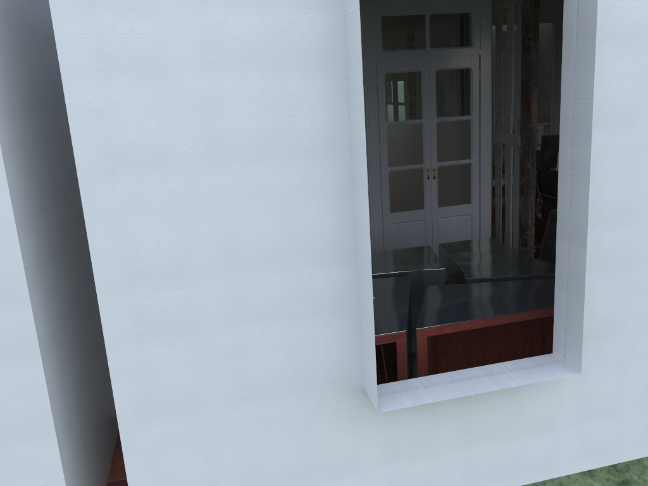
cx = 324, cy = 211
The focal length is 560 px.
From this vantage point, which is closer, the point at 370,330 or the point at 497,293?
the point at 370,330

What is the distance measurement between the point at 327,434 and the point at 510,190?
3.99 meters

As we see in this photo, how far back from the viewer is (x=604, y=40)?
2408 millimetres

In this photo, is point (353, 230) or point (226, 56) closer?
point (226, 56)

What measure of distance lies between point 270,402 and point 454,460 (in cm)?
97

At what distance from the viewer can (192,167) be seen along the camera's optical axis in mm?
2135

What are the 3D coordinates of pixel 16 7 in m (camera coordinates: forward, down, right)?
(2.34, -0.85, -1.29)

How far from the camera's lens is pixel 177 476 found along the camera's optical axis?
2384 millimetres

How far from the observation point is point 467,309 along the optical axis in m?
3.31

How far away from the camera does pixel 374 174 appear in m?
5.33

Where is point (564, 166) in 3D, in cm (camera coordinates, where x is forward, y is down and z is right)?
(245, -20, 105)

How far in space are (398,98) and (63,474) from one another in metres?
4.07

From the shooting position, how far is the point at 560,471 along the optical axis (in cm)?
285

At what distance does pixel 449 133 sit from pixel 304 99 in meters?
3.53

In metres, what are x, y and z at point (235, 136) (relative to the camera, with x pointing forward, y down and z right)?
(2.15, -0.29, -0.34)

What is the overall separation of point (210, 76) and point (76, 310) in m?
1.45

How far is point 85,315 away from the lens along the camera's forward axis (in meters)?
2.95

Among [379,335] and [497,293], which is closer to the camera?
[379,335]

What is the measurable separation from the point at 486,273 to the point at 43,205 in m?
2.79

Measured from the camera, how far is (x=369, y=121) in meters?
5.21

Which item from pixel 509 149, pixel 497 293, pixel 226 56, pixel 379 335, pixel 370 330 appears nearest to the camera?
pixel 226 56

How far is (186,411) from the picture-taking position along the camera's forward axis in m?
2.33

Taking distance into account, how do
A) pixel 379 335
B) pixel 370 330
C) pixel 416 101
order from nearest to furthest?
1. pixel 370 330
2. pixel 379 335
3. pixel 416 101
